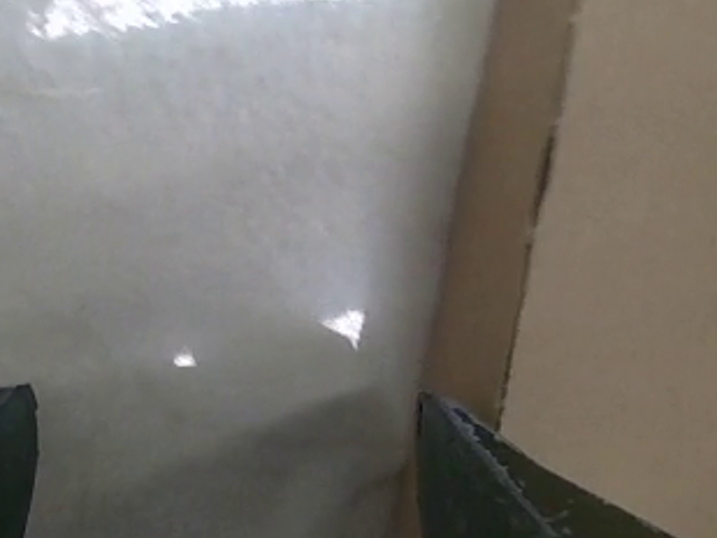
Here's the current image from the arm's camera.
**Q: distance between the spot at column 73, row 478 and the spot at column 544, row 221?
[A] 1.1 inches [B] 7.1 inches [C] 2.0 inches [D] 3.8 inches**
D

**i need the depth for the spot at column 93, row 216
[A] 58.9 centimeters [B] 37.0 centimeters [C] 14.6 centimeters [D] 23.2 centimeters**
C

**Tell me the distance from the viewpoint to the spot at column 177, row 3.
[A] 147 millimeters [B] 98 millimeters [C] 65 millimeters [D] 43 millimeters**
A

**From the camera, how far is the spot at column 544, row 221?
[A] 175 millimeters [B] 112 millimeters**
A

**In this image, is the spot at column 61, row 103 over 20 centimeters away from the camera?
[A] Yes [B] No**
B

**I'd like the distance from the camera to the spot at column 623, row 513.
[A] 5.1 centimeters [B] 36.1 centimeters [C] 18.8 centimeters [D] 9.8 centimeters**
D

